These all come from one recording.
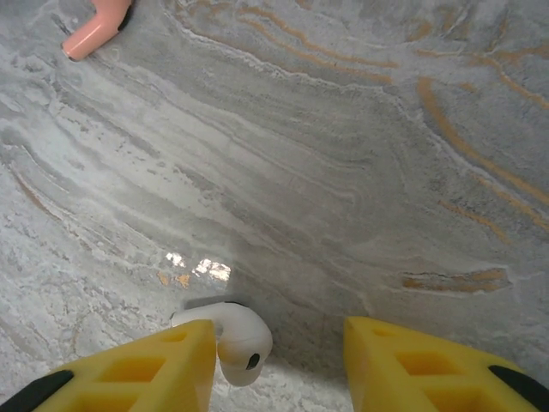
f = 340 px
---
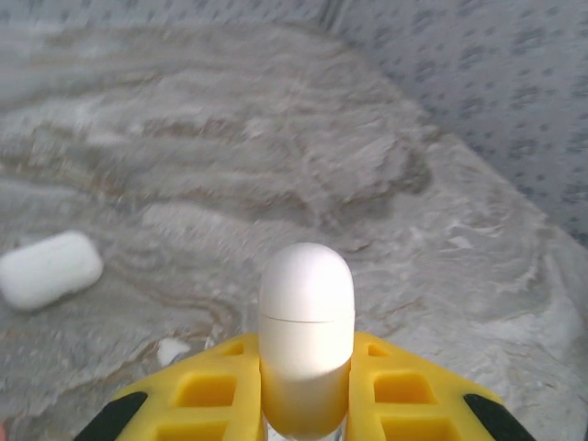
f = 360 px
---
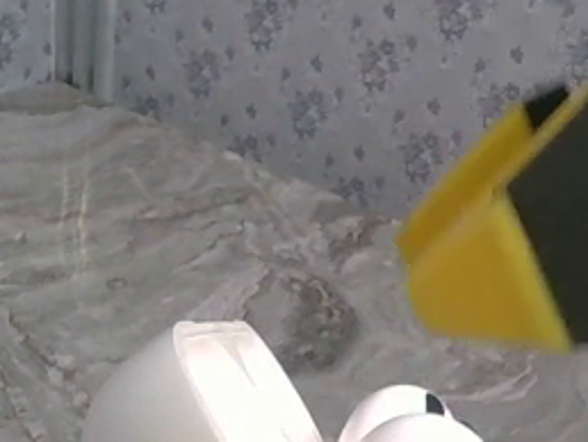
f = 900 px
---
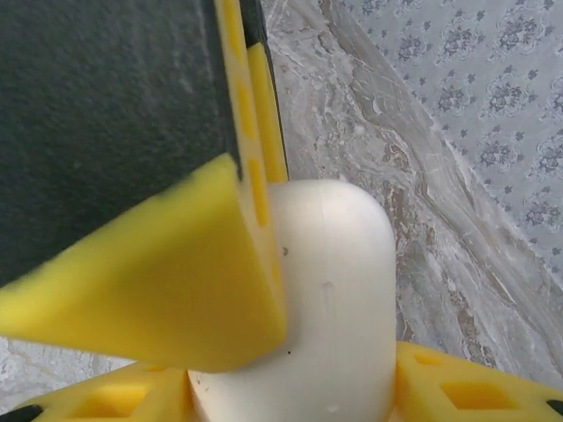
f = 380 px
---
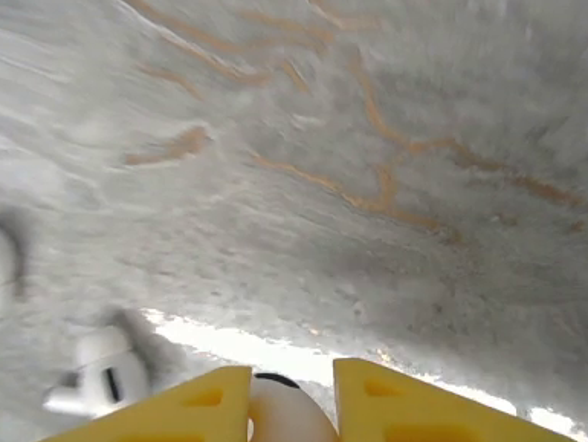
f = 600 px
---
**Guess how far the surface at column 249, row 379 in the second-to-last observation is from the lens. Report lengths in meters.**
0.071m.

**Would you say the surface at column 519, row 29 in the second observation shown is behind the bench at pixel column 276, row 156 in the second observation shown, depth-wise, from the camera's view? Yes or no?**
yes

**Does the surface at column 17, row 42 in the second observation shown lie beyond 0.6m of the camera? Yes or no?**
no

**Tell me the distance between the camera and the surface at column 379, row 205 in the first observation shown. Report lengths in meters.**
About 0.086m from the camera.

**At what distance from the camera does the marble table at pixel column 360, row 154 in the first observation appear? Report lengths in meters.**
0.085m from the camera.

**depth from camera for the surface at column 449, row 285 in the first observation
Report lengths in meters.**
The depth is 0.084m.

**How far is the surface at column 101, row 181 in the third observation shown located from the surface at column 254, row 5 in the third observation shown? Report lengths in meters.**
They're about 0.225m apart.

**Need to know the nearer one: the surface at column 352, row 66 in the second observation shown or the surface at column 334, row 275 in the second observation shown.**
The closer one is the surface at column 334, row 275 in the second observation shown.

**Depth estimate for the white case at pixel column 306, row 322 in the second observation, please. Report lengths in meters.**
0.070m from the camera.

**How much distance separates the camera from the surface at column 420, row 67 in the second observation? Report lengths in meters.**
Estimated at 0.701m.

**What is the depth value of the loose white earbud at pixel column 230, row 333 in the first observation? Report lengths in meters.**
It's about 0.093m away.

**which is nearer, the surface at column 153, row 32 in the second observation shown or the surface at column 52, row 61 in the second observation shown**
Pretty sure it's the surface at column 52, row 61 in the second observation shown.

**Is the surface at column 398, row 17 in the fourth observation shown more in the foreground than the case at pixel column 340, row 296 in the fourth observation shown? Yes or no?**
no

